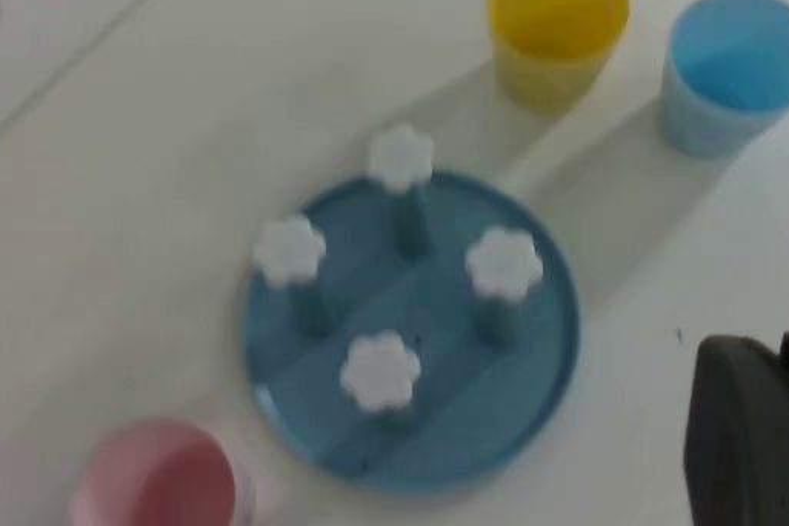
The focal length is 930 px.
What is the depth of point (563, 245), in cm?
54.5
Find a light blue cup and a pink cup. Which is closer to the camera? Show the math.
Light blue cup: at (742, 63), depth ≈ 54.1 cm
Pink cup: at (162, 471), depth ≈ 48.2 cm
Compare the depths: 48.2 < 54.1
Answer: pink cup
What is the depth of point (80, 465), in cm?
51.5
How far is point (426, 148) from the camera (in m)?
0.42
